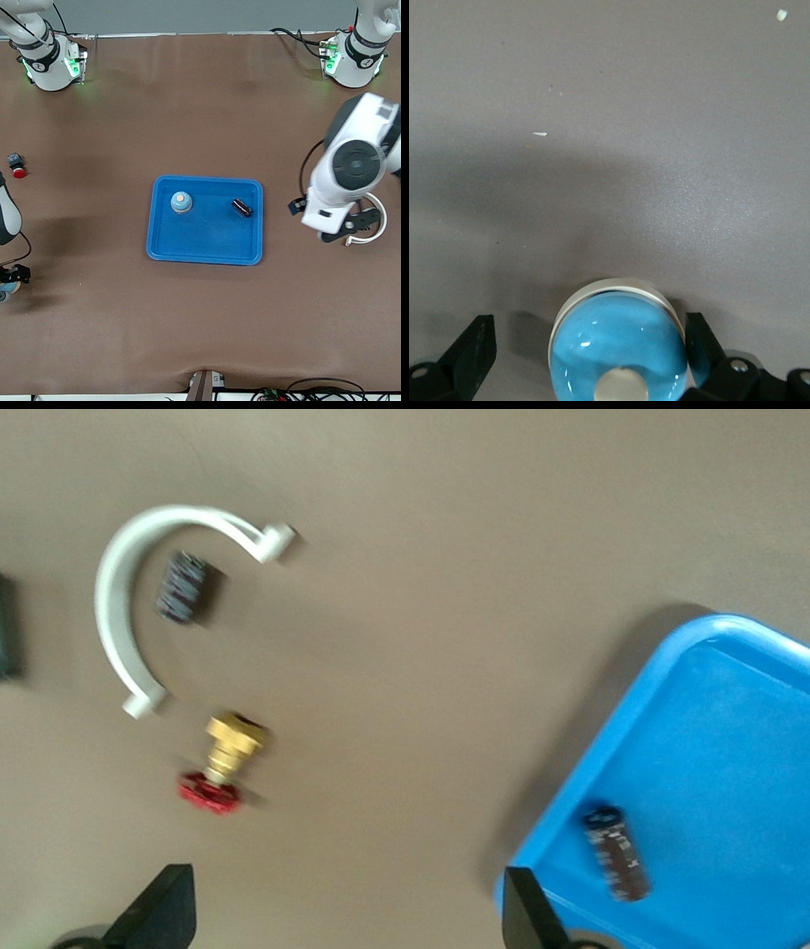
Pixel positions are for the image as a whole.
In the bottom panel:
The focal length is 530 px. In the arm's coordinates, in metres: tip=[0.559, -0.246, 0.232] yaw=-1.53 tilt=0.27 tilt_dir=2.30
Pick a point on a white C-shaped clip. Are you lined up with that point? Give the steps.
White C-shaped clip: at (113, 606)
Where the gripper would land: (432, 702)
Offset right in the image ≈ -0.248 m
Offset up in the image ≈ 0.070 m
Image right, in the arm's axes = (cos(yaw), sin(yaw)) = (cos(-1.53), sin(-1.53)) = (0.041, -0.999)
Image up, in the arm's axes = (-sin(yaw), cos(yaw)) = (0.999, 0.041)
Move = offset right · image right + offset up · image up = -0.248 · (0.041, -0.999) + 0.070 · (0.999, 0.041) = (0.060, 0.251) m
Goal = tip + move = (0.559, -0.246) + (0.060, 0.251) = (0.619, 0.005) m
Length of the move = √(0.060² + 0.251²) = 0.258 m
Lined up (within 0.02 m)? 0.258 ≥ 0.02, so no
